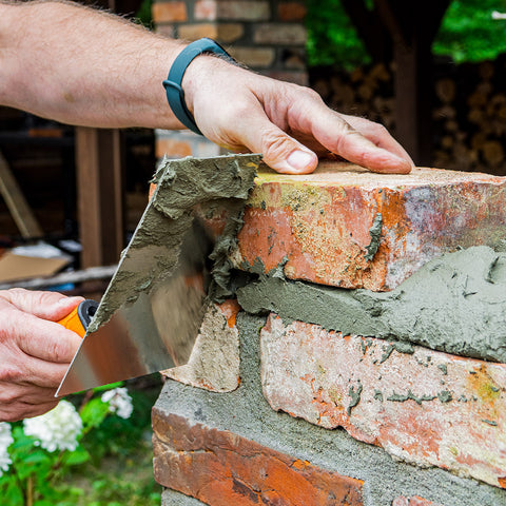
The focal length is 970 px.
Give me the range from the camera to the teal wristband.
~74.4cm.
